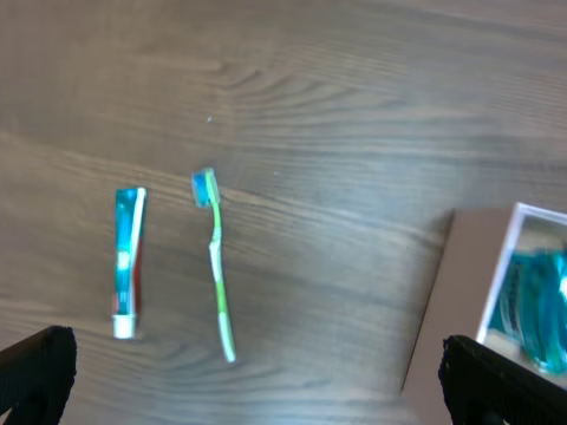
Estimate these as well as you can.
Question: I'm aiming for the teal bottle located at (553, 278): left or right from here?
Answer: right

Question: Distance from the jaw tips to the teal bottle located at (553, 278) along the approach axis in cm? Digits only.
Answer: 12.4

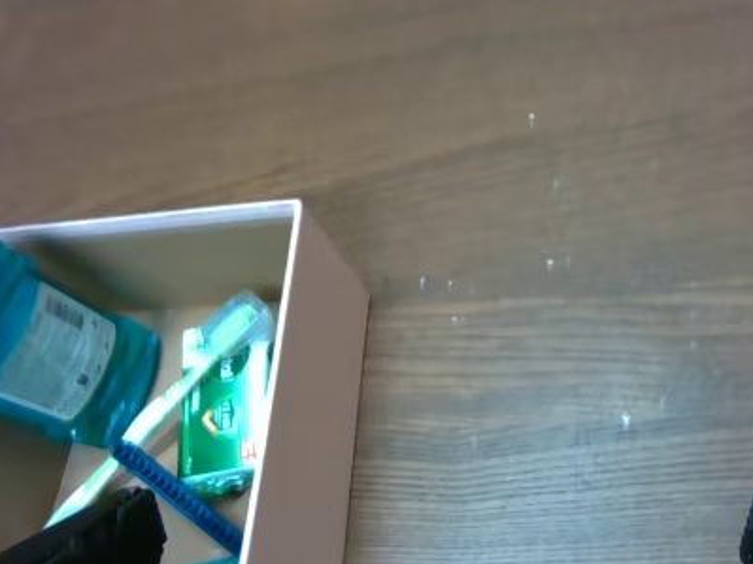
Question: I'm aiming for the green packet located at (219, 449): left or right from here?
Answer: left

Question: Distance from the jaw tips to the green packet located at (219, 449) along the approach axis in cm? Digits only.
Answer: 18.6

